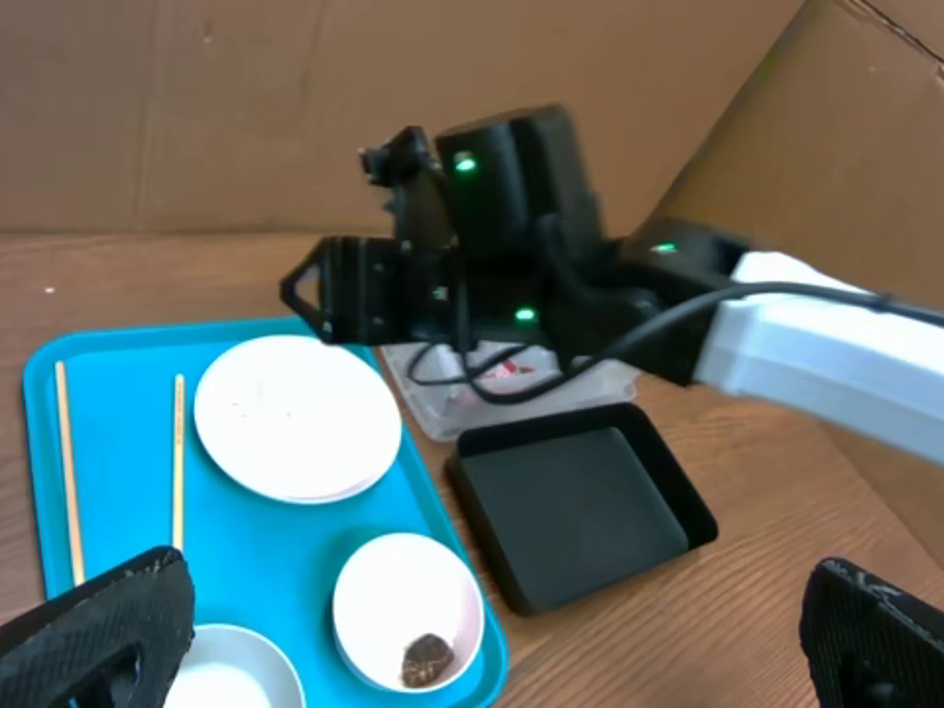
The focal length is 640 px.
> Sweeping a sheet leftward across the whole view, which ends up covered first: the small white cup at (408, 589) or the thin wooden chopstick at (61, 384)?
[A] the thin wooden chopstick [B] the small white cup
[B] the small white cup
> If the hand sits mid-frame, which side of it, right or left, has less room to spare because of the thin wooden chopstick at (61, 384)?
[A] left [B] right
[A] left
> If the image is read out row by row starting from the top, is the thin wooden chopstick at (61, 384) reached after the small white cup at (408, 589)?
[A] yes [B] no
[B] no
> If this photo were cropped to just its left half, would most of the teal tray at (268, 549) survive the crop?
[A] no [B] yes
[B] yes
